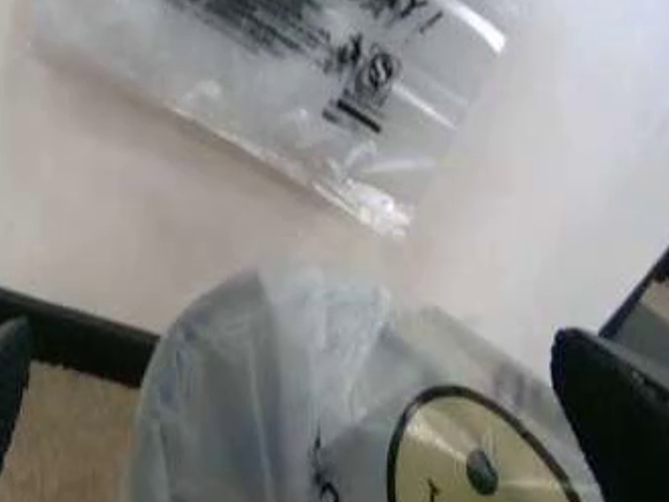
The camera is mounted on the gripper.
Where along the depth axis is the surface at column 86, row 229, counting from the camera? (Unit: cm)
51 cm

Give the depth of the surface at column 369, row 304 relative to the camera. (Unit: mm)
348 mm

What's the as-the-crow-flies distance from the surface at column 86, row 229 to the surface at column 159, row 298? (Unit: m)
0.09 m

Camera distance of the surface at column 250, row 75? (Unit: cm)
47 cm

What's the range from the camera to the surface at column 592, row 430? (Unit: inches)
5 in

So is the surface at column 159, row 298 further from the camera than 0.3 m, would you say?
yep

